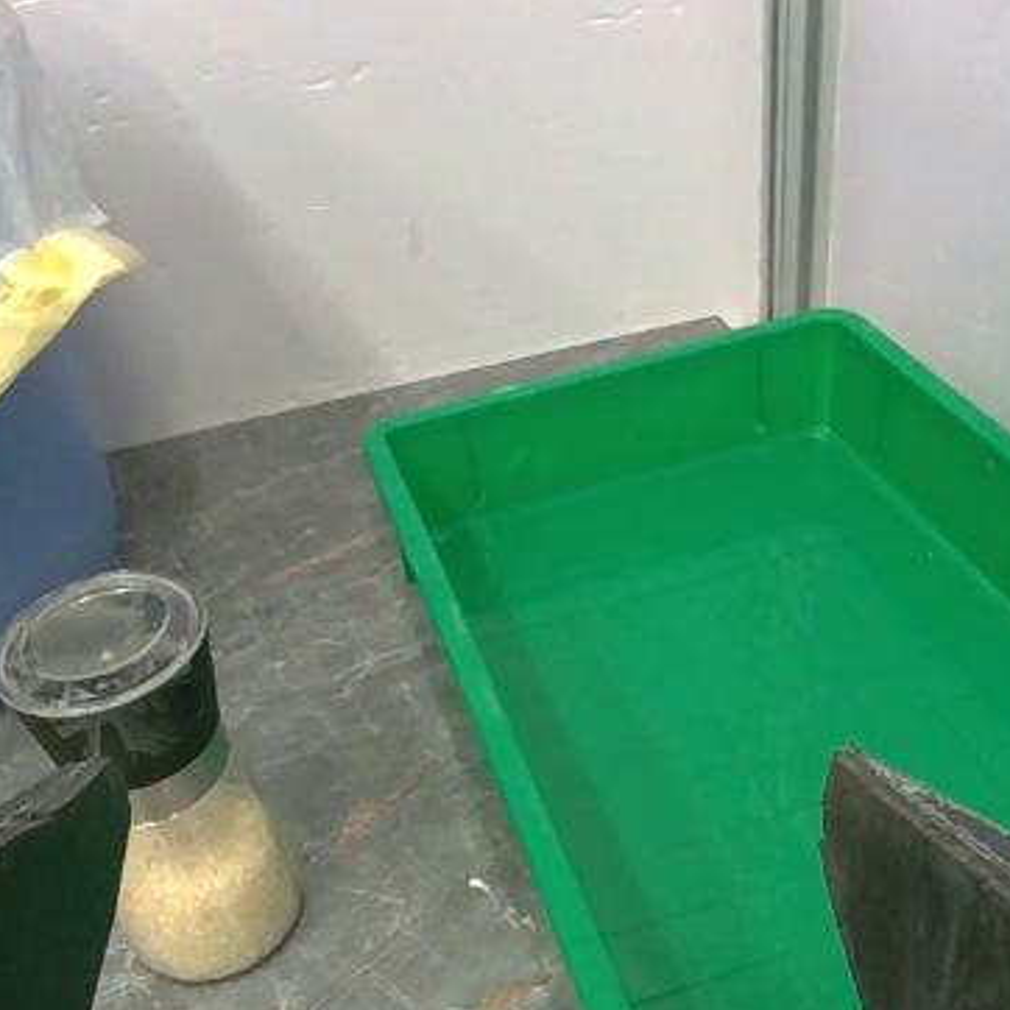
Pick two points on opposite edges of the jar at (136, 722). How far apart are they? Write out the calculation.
True size ≈ 13.9 cm
Edge pixels: (66, 586), (259, 960)
Size in the image = √((259 - 66)² + (960 - 586)²) = 421 px
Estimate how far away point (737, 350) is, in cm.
58.1
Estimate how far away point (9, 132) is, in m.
0.404
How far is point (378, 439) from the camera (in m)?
0.549
